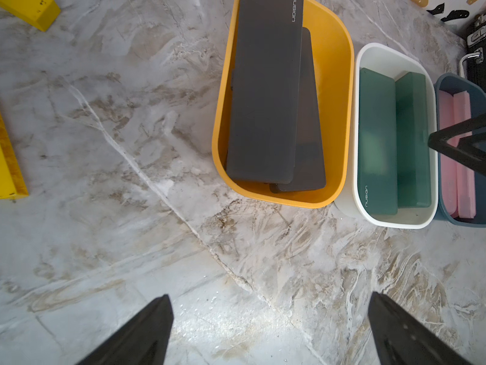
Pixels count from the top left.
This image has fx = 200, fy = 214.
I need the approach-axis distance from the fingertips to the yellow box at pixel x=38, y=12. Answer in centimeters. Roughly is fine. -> 19 cm forward.
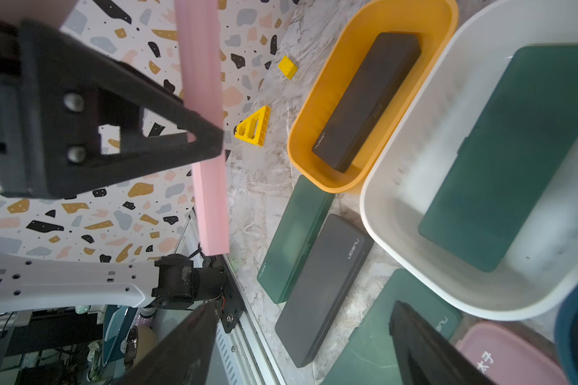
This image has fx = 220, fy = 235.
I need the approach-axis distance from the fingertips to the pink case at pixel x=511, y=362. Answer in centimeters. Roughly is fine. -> 4 cm forward.
